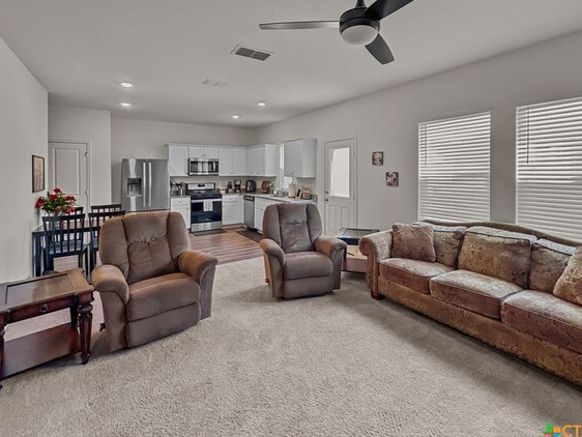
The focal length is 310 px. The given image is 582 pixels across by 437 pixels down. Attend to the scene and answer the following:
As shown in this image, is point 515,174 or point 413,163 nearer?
point 515,174

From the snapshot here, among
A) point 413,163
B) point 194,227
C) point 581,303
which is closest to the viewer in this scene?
point 581,303

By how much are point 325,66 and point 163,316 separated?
3285 mm

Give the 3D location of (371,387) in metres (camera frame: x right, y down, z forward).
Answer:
(0.55, 1.15, 2.14)

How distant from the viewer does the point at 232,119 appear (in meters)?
7.49

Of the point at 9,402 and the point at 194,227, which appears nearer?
the point at 9,402

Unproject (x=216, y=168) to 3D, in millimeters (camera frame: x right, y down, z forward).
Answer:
(-1967, -1360, 8353)

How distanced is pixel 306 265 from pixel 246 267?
162 centimetres

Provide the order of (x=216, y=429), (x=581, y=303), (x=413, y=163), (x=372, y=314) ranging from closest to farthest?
(x=216, y=429) < (x=581, y=303) < (x=372, y=314) < (x=413, y=163)

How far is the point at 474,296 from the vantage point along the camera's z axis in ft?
8.50

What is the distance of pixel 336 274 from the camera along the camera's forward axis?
373 cm

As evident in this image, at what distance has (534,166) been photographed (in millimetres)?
3152

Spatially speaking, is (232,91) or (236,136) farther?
(236,136)

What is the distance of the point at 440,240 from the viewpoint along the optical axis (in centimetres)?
348

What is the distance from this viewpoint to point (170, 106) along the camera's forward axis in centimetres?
601

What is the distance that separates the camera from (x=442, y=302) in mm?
2857

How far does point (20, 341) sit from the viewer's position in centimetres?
261

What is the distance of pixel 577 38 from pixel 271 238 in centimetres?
373

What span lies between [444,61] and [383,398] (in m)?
3.59

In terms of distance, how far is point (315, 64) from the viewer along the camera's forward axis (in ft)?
12.1

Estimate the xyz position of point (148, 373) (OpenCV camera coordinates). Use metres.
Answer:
(-1.03, 1.13, 2.36)

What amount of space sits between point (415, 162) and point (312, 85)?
6.27 feet

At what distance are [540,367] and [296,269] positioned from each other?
224 centimetres
